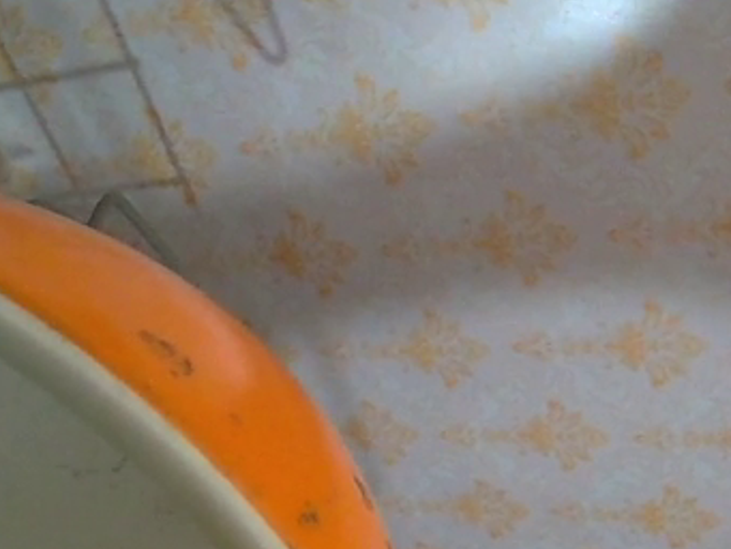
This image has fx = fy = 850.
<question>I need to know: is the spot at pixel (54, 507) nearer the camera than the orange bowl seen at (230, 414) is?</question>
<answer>no</answer>
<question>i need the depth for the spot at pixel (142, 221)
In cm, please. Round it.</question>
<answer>50cm</answer>
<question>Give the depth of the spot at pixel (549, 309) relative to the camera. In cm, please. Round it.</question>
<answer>46cm</answer>
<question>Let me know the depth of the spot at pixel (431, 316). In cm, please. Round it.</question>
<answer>49cm</answer>
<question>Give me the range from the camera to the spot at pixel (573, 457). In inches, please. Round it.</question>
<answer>20in</answer>
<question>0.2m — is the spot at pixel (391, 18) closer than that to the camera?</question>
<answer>no</answer>
